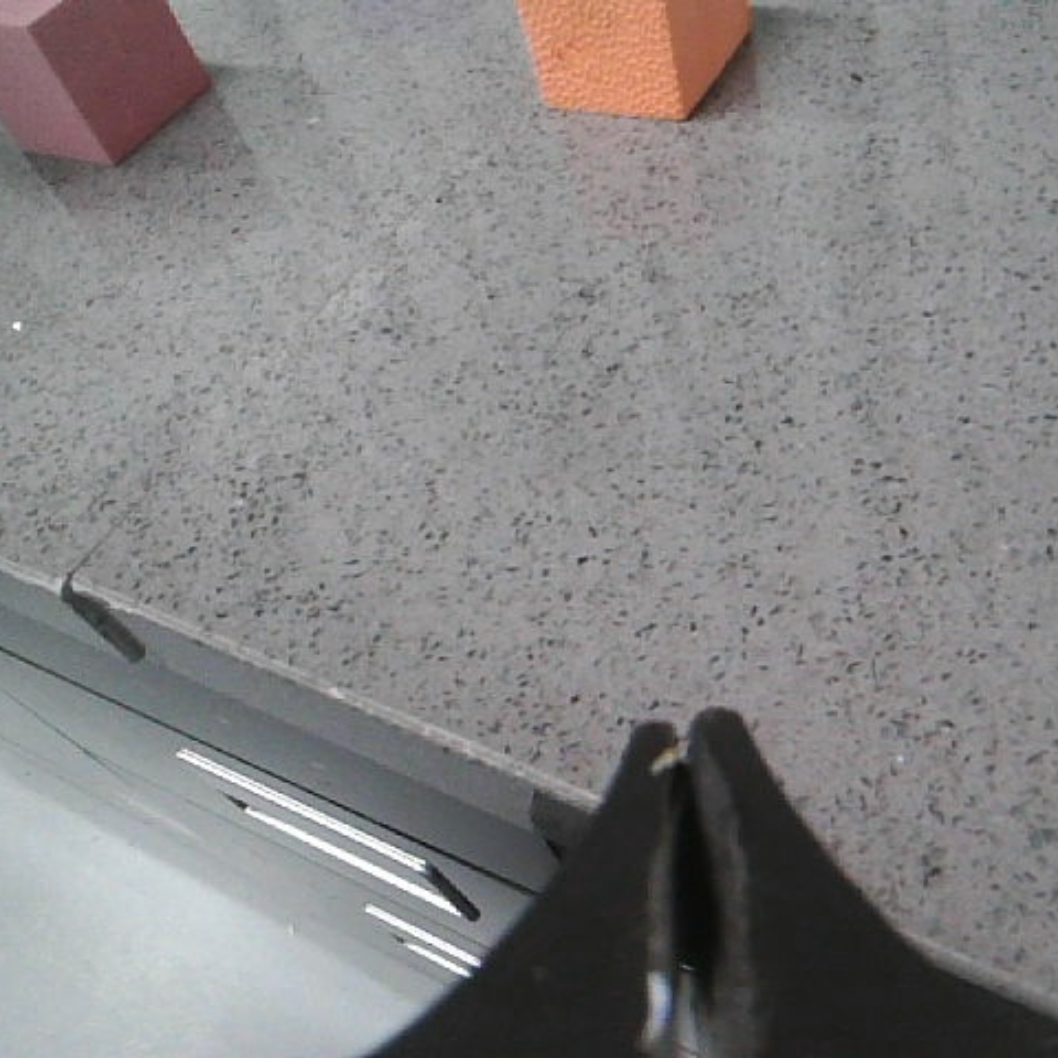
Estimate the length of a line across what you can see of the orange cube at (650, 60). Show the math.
Physical span ≈ 7.3 cm
Edge pixels: (532, 60), (730, 60)
Apparent span = 730 − 532 = 198 px
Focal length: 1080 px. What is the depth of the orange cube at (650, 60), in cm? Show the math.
Distance = focal length × physical span / apparent span = 1080 × 7.3 / 198 = 39.8 cm
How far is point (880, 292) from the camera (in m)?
0.315
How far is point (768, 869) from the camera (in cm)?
8.2
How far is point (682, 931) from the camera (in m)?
0.089
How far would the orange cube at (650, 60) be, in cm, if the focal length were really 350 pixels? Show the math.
Distance = focal length × physical span / apparent span = 350 × 7.3 / 198 = 12.9 cm
